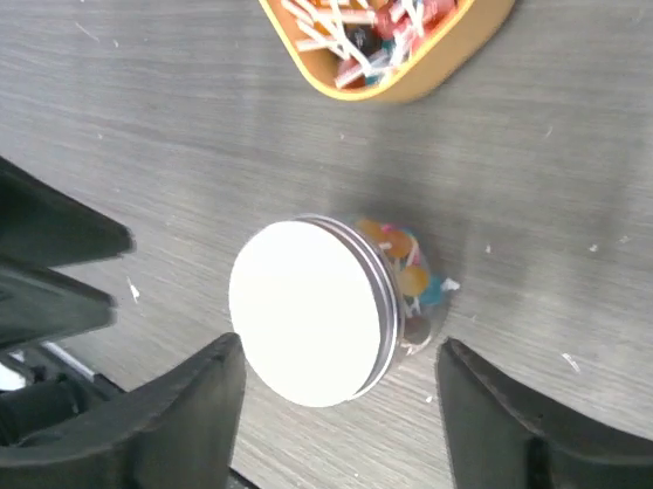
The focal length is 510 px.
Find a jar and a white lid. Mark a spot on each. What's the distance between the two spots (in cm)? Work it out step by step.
Jar: pixel (336, 297), depth ≈ 20.3 cm
White lid: pixel (302, 303), depth ≈ 21.3 cm
Gap in the image plane ≈ 1.5 cm
Depth gap = 21.3 − 20.3 = 1.0 cm
Distance = √(gap in the image plane² + depth gap²) = √(1.5² + 1.0²) = 1.8 cm
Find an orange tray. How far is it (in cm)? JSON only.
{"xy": [467, 28], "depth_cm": 19.1}
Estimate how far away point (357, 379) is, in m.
0.206
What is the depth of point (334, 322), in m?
0.206
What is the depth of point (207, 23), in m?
0.312
